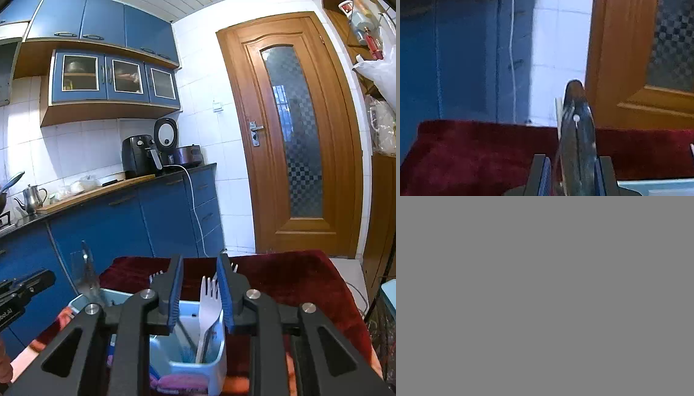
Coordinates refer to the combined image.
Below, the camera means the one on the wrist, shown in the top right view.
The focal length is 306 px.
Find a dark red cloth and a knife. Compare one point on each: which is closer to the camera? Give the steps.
Dark red cloth: at (463, 167), depth ~ 35.3 cm
Knife: at (576, 143), depth ~ 12.1 cm
Comparison: 12.1 < 35.3
Answer: knife
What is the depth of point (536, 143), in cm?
42.9
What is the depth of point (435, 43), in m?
0.767
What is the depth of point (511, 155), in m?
0.391
